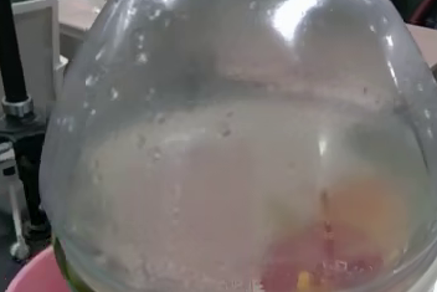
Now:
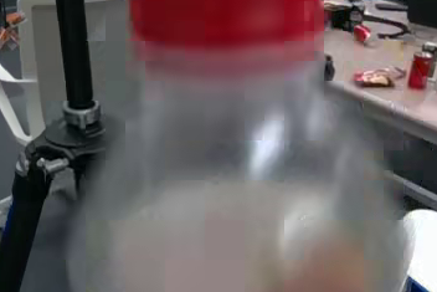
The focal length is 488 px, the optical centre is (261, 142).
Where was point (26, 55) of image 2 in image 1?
out of view
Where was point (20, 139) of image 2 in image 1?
out of view
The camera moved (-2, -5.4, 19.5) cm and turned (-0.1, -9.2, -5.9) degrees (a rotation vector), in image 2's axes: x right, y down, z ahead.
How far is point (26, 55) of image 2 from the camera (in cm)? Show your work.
In image 1: out of view, so can't triangulate
Estimated depth ≈ 149.3 cm
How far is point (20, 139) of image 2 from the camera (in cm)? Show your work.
In image 1: out of view, so can't triangulate
Estimated depth ≈ 162.5 cm
